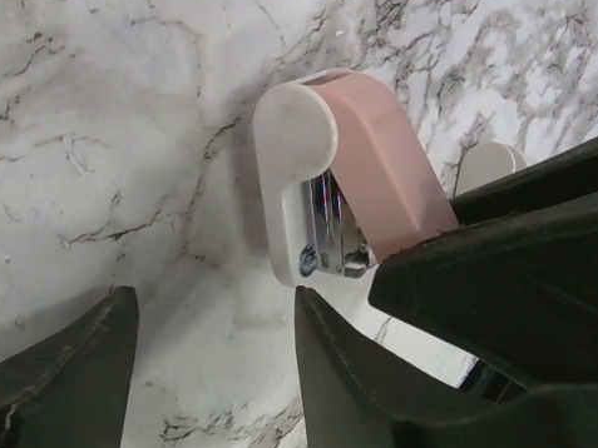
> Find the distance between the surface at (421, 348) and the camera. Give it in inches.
11
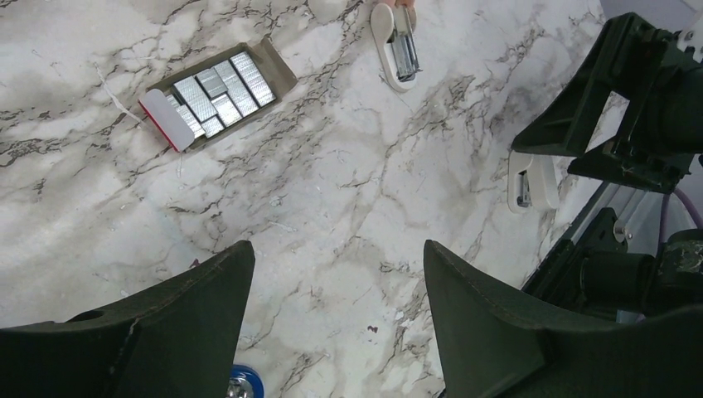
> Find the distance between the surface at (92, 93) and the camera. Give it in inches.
7
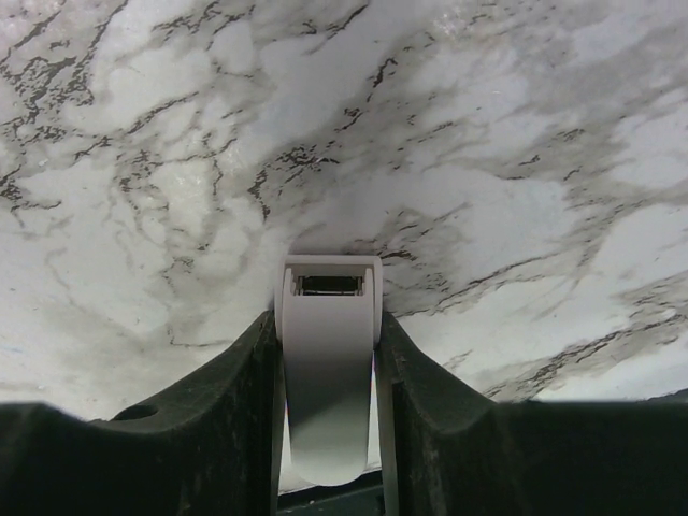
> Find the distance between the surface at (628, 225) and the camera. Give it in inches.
5
